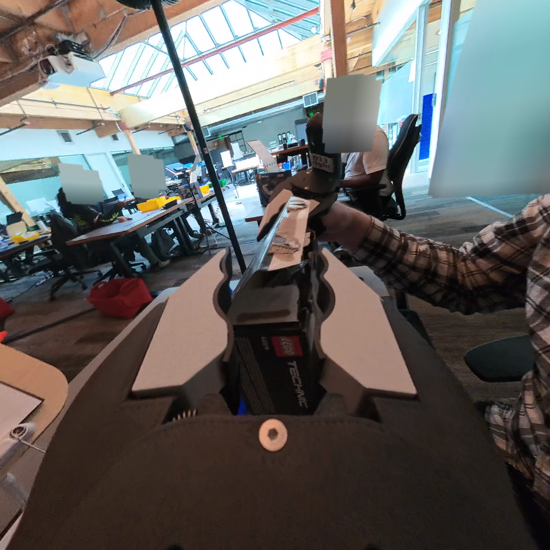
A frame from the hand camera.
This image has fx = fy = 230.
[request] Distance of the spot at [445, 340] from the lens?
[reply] Roughly 123.7 centimetres from the viewpoint.
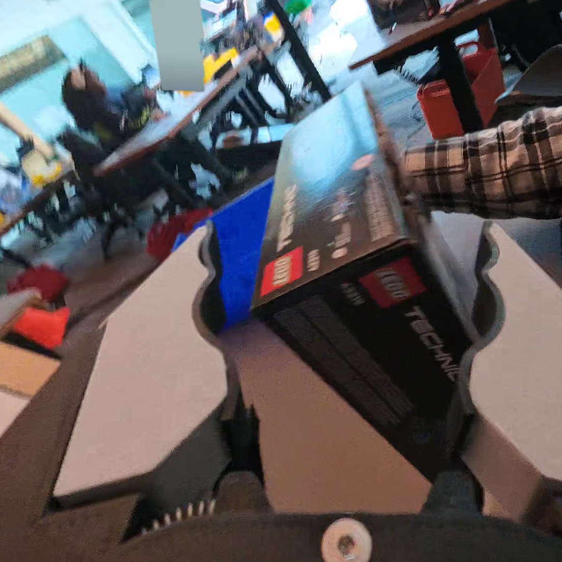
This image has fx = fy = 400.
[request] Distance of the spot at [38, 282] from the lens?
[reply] Roughly 409.0 centimetres from the viewpoint.
